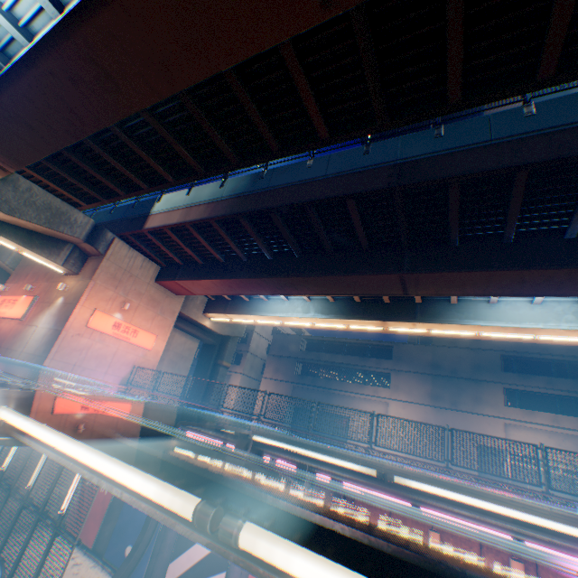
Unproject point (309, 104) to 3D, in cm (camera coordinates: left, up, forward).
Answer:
(-57, 514, 805)

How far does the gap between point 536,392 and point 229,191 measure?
3034 centimetres

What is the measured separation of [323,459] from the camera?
4332 millimetres

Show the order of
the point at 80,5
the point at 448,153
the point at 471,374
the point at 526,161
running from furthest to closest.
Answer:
the point at 471,374, the point at 448,153, the point at 526,161, the point at 80,5

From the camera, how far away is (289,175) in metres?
13.0

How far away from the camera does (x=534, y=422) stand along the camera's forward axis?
24062mm

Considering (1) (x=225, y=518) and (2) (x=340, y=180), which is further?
(2) (x=340, y=180)

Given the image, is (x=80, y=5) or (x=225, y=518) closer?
(x=225, y=518)

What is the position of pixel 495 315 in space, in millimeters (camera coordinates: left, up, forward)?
(-10521, -1358, 14734)

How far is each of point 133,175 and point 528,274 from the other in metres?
16.1

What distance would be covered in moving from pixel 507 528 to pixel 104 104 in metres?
13.3

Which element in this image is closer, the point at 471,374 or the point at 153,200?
the point at 153,200

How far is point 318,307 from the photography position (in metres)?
19.6

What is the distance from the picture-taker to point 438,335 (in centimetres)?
1727

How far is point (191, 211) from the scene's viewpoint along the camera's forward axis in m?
15.3

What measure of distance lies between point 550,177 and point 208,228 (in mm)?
14027

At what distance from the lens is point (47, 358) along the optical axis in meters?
14.6

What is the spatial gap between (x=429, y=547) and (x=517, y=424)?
31.8 m

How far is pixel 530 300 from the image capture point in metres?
14.4

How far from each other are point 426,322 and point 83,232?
20.0 metres

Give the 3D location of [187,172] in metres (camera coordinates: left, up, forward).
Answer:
(4.28, 4.93, 12.19)

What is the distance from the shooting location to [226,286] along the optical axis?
17.8 metres

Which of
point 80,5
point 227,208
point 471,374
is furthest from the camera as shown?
point 471,374
